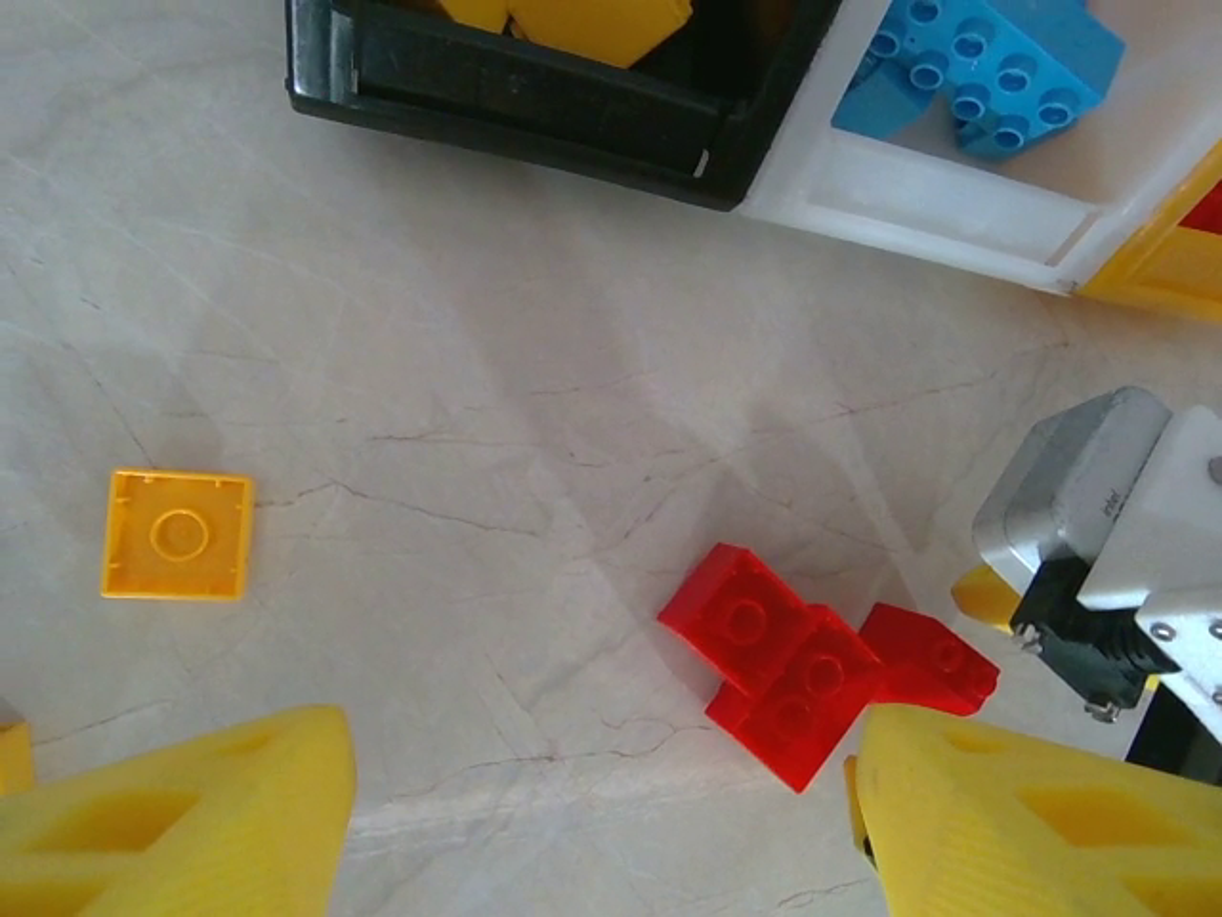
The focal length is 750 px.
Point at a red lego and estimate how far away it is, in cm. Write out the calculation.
Pixel: (936, 669)
Edges: (874, 651), (997, 676)
Apparent size = √((997 - 874)² + (676 - 651)²) = 126 px
Real size ≈ 3.7 cm
Depth = focal length · real size / apparent size = 750 · 3.7 / 126 = 22.0 cm
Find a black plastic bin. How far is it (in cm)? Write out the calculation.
Pixel: (680, 125)
Edges: (293, 105), (789, 105)
Apparent size = 789 - 293 = 496 px
Real size ≈ 12.2 cm
Depth = focal length · real size / apparent size = 750 · 12.2 / 496 = 18.4 cm
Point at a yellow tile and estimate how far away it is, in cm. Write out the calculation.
Pixel: (176, 524)
Edges: (174, 598), (181, 473)
Apparent size = √((181 - 174)² + (598 - 473)²) = 125 px
Real size ≈ 3.1 cm
Depth = focal length · real size / apparent size = 750 · 3.1 / 125 = 18.6 cm
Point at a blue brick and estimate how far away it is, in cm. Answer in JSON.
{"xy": [884, 104], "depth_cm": 22.1}
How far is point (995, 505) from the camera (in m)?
0.151
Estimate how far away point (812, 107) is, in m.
0.189
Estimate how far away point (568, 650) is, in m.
0.226
